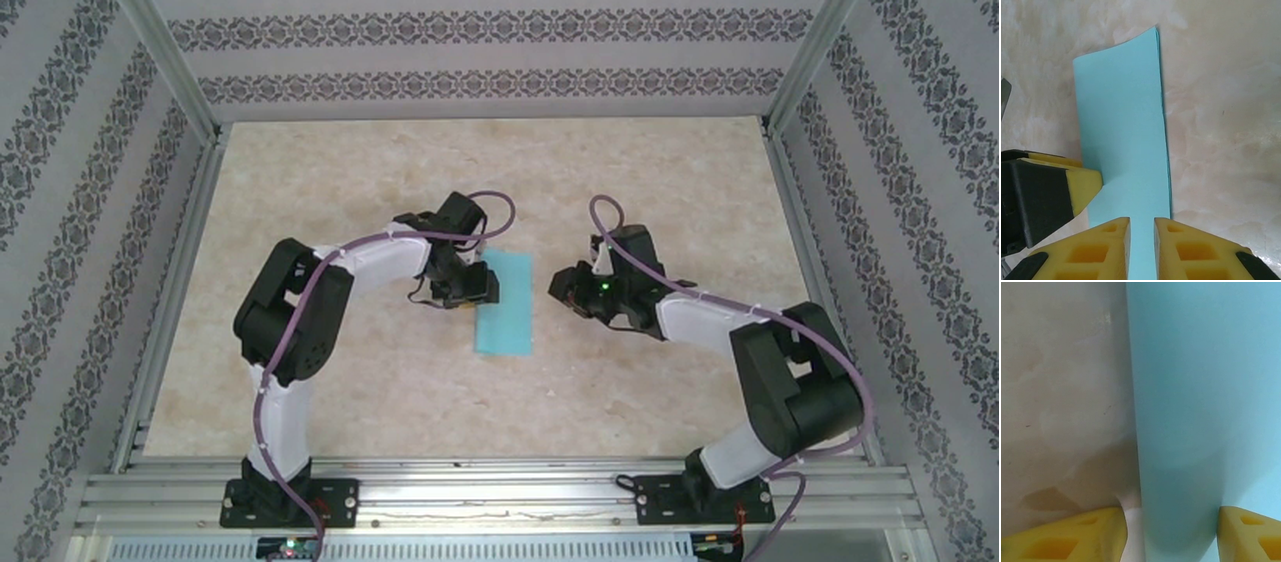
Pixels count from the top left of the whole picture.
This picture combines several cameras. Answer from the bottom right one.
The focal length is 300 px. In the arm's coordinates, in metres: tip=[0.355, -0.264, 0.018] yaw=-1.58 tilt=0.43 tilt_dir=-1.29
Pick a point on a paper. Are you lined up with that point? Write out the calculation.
Paper: pixel (1253, 379)
Where the gripper would land: (1164, 516)
Error right in the image ~ 0.029 m
Error up in the image ~ 0.043 m
Image right, in the arm's axes = (cos(yaw), sin(yaw)) = (cos(-1.58), sin(-1.58)) = (-0.009, -1.000)
Image up, in the arm's axes = (-sin(yaw), cos(yaw)) = (1.000, -0.009)
Move = error right * image right + error up * image up = 0.029 * (-0.009, -1.000) + 0.043 * (1.000, -0.009) = (0.043, -0.029) m
New position = tip + move = (0.355, -0.264) + (0.043, -0.029) = (0.398, -0.293) m
Length of the move = sqrt(0.043**2 + (-0.029)**2) = 0.052 m
Lined up (within 0.02 m)? 0.052 >= 0.02, so no
